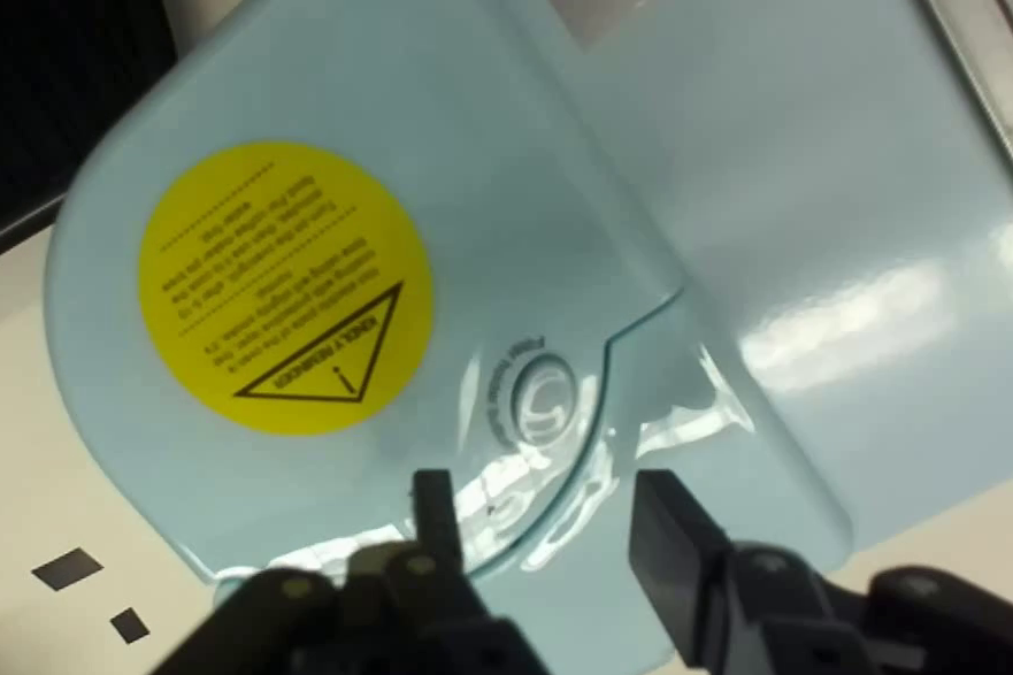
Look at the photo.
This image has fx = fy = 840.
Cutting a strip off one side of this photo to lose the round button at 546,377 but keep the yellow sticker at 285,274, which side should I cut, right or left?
Right
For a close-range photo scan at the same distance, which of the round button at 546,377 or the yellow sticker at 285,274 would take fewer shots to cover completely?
The round button
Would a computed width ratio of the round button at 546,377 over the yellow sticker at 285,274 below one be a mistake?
No
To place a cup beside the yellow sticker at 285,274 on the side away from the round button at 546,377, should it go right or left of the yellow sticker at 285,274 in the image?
Left
